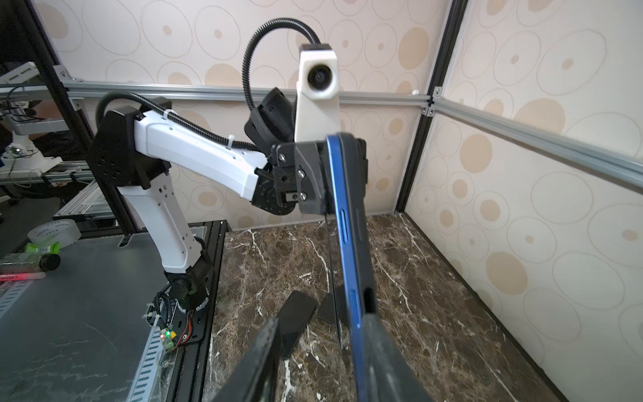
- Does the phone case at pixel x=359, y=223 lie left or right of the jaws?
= right
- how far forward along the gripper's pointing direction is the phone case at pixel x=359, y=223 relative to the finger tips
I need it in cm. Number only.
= 4.5
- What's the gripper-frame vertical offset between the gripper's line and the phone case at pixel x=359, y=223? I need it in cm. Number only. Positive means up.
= 1.9
